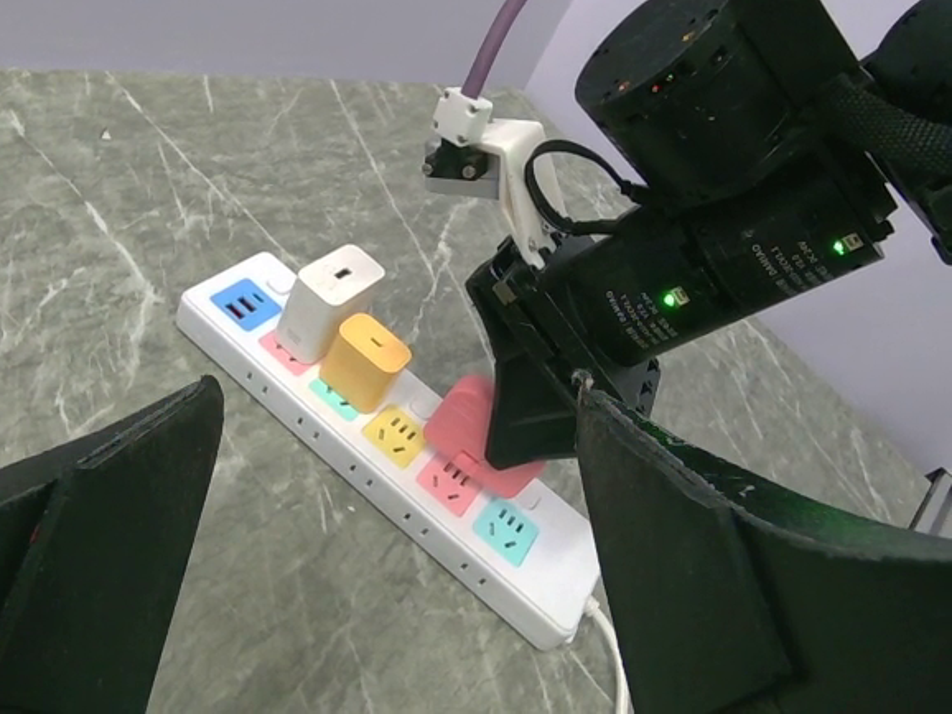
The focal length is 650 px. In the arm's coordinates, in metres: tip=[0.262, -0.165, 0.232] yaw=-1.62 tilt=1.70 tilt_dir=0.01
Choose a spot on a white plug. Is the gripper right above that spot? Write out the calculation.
White plug: pixel (335, 287)
Spot straight below the gripper: (221, 695)
Error right in the image ≈ 0.002 m
Error up in the image ≈ 0.186 m
Image right, in the arm's axes = (cos(yaw), sin(yaw)) = (cos(-1.62), sin(-1.62)) = (-0.049, -0.999)
Image up, in the arm's axes = (-sin(yaw), cos(yaw)) = (0.999, -0.049)
Move = error right × image right + error up × image up = 0.002 × (-0.049, -0.999) + 0.186 × (0.999, -0.049) = (0.186, -0.011) m
New position = tip + move = (0.262, -0.165) + (0.186, -0.011) = (0.448, -0.176) m
Length of the move = √(0.186² + (-0.011)²) = 0.186 m
Lined up (within 0.02 m)? 0.186 ≥ 0.02, so no
